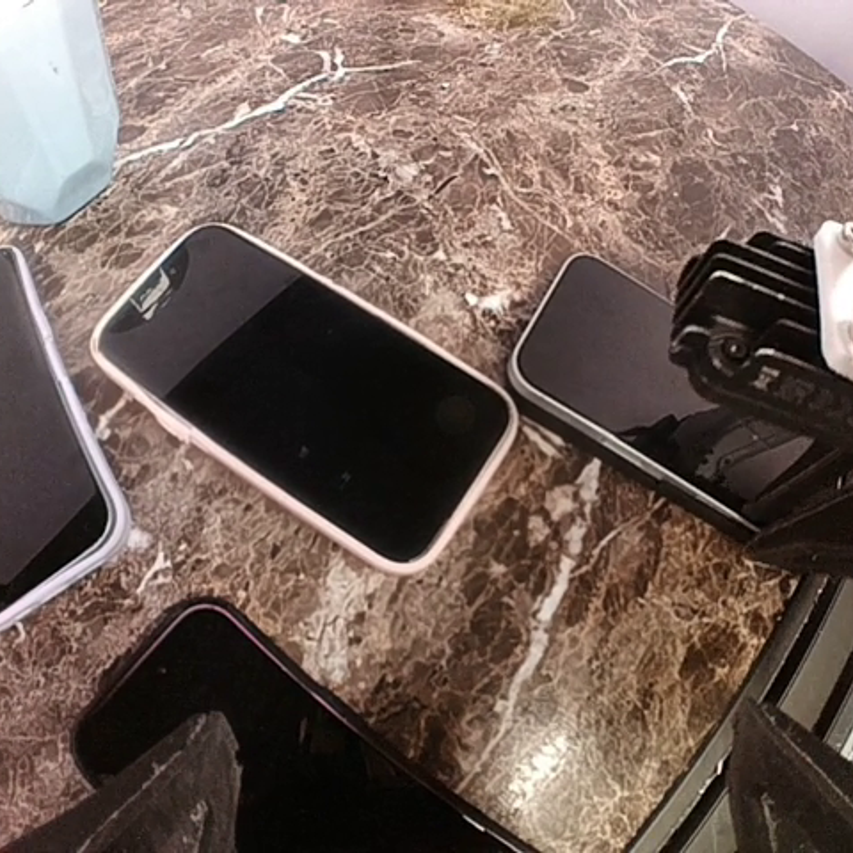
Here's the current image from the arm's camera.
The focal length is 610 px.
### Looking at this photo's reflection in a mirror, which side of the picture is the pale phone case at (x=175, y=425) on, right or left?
right

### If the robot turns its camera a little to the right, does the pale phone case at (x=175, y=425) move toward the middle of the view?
no

